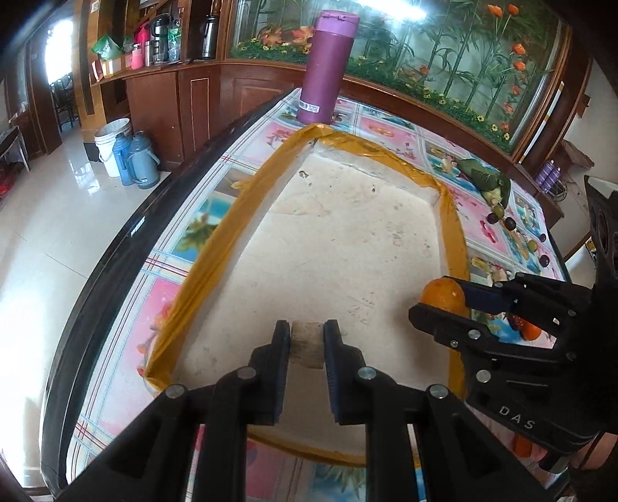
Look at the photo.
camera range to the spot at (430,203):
272 mm.
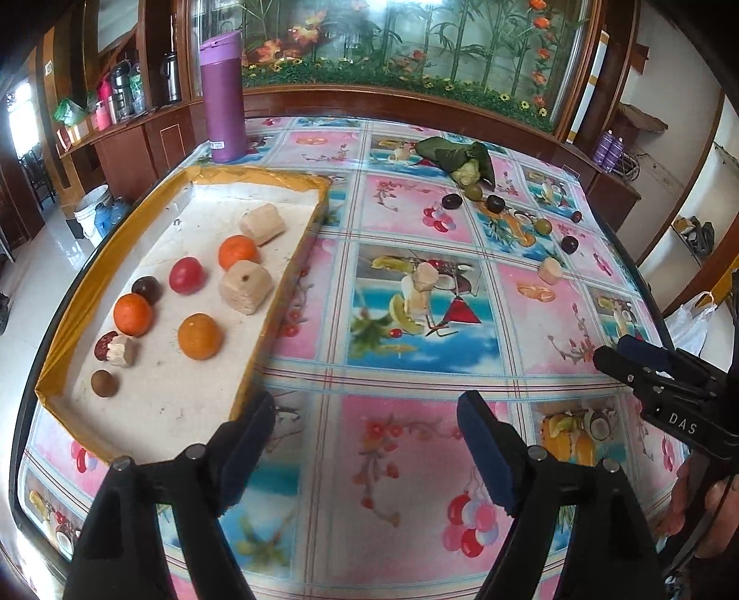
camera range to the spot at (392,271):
251 mm.
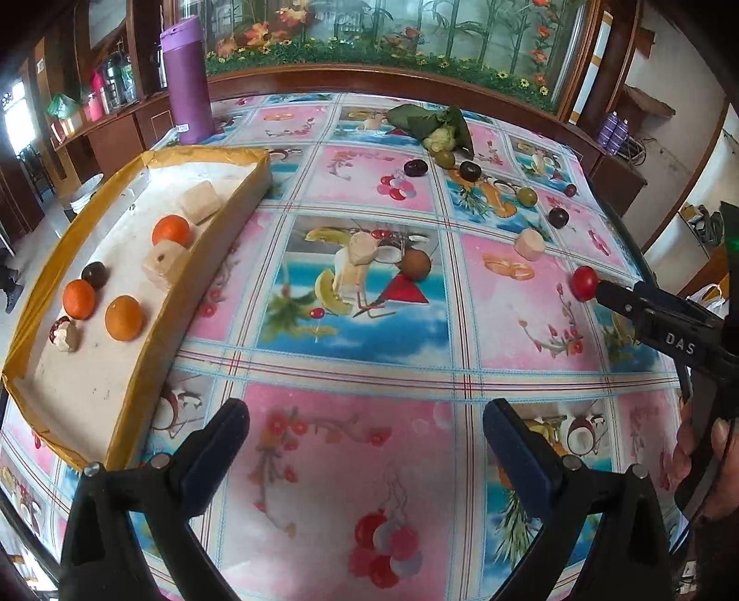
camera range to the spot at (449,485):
134 mm.
